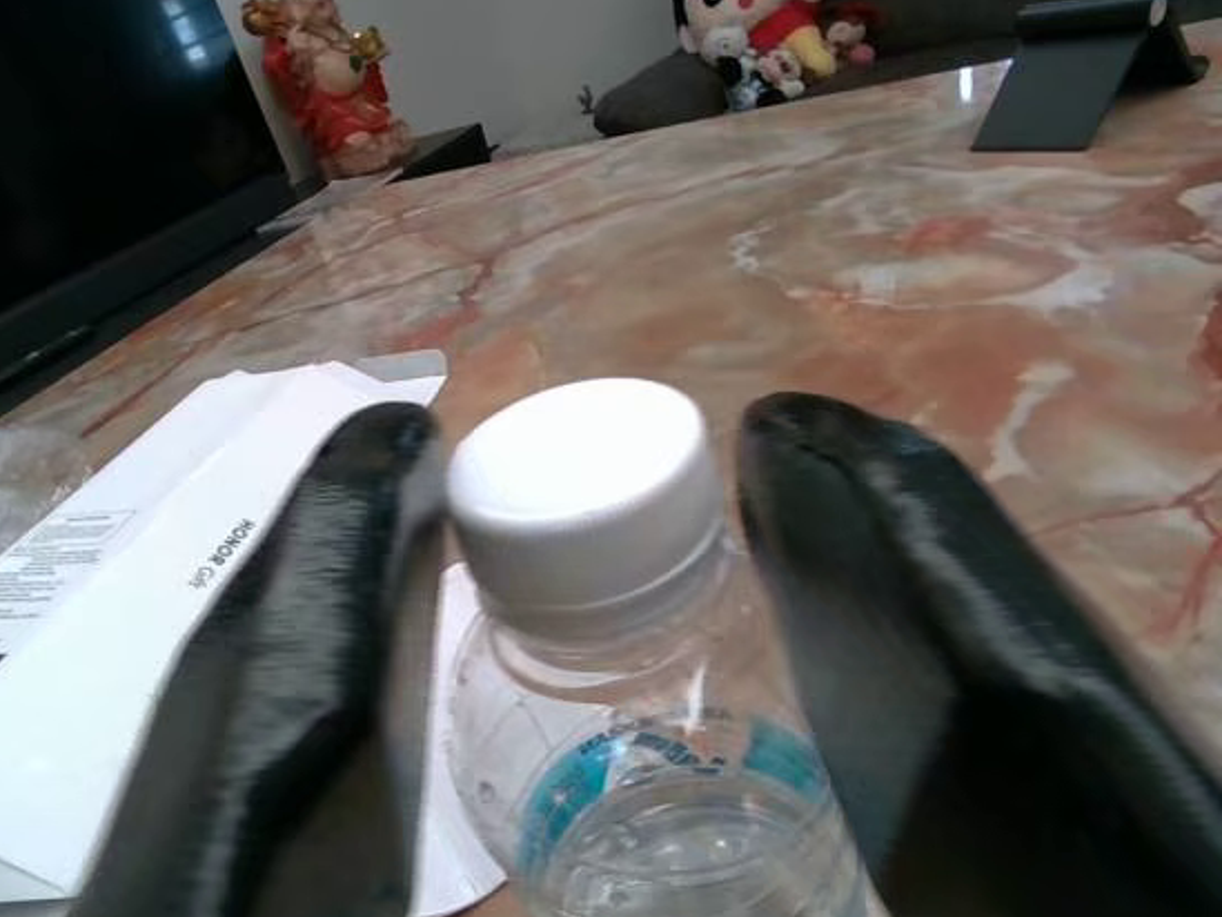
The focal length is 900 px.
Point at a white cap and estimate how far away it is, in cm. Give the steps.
Position in the image: (586, 490)
Edge pixels: (460, 542), (717, 477)
Size in pixels = sqrt((717 - 460)^2 + (542 - 477)^2) = 265 px
True size: about 2.5 cm
Depth = focal length * true size / size in pixels = 900 * 2.5 / 265 = 8.5 cm
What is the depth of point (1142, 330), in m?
0.322
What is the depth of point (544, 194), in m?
0.734
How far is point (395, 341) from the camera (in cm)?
54.7
